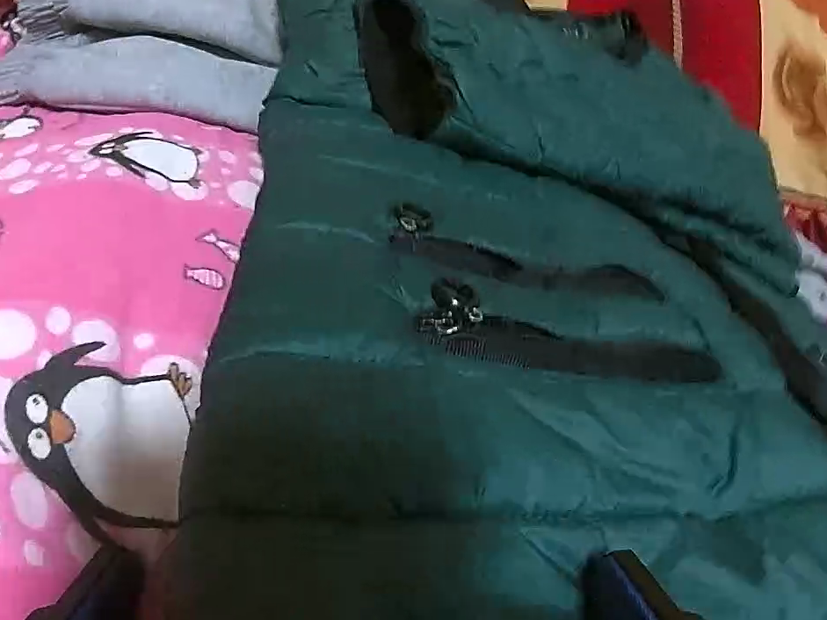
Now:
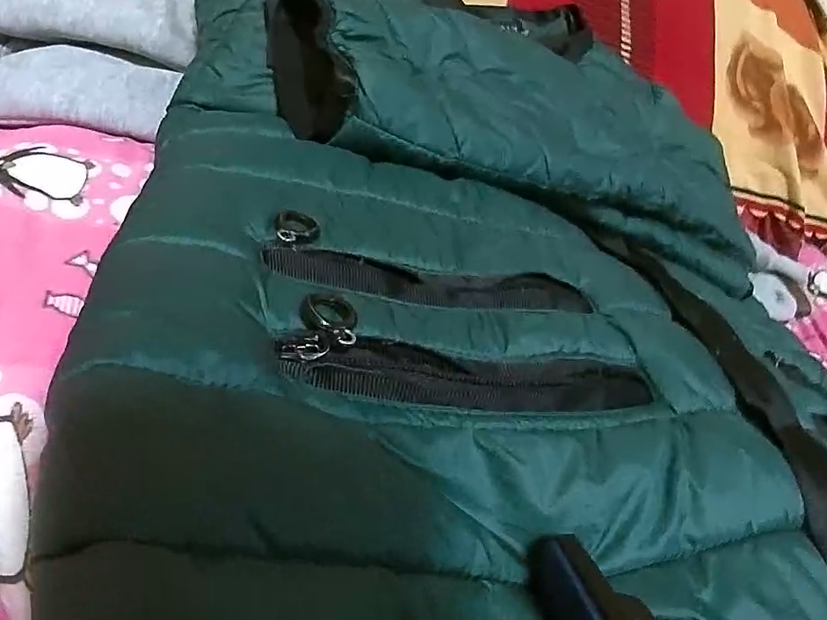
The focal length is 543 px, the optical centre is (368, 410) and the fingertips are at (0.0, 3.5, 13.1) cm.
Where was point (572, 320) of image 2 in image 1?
[649, 307]
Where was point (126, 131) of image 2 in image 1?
[223, 120]
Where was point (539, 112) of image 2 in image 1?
[608, 117]
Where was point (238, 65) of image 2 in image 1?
[331, 63]
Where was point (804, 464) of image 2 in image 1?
out of view
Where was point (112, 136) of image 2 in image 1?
[209, 125]
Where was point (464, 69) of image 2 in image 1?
[539, 75]
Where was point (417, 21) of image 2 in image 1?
[495, 28]
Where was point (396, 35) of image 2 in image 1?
[480, 41]
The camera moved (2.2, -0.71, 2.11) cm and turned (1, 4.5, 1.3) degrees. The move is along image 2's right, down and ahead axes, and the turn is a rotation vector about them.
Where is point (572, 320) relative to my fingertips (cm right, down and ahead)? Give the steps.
In image 1: (649, 307)
Lens distortion: too large to triangulate
Depth ≈ 15.9 cm
Right of the camera ≈ 6.4 cm
Down from the camera ≈ -2.8 cm
Offset = (right, down, depth) − fingertips = (6.4, -2.8, 15.9) − (0.0, 3.5, 13.1) = (6.4, -6.3, 2.8) cm
Between the fingers? no
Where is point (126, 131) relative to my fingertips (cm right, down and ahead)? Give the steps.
In image 1: (223, 120)
Lens distortion: too large to triangulate
Depth ≈ 23.0 cm
Right of the camera ≈ -12.3 cm
Down from the camera ≈ -14.2 cm
Offset = (right, down, depth) − fingertips = (-12.3, -14.2, 23.0) − (0.0, 3.5, 13.1) = (-12.3, -17.7, 9.9) cm
Between the fingers? no
